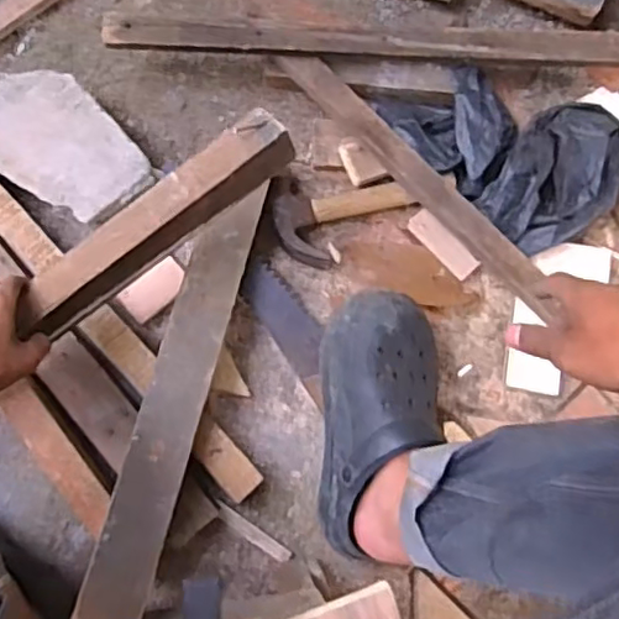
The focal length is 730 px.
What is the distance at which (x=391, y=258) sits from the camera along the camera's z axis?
0.862 meters

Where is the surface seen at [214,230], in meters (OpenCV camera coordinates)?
(-0.105, -0.087, 0.762)

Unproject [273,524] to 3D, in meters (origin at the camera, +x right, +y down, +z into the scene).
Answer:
(-0.044, 0.228, 0.800)

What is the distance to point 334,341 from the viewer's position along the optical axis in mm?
740

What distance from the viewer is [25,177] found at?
2.473 feet

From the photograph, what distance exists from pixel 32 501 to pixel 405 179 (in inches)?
21.39

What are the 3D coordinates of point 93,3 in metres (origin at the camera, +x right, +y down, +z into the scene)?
(-0.277, -0.391, 0.876)

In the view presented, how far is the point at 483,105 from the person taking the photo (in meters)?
0.850

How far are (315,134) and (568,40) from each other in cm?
30.1

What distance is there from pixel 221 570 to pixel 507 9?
751 mm

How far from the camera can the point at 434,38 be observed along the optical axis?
0.828m

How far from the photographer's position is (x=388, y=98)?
2.845ft

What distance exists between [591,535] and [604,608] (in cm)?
13.2

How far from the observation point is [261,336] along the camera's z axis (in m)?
0.826

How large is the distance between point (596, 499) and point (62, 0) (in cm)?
80.1

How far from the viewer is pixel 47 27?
2.847 feet

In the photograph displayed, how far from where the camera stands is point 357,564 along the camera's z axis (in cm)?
79.7
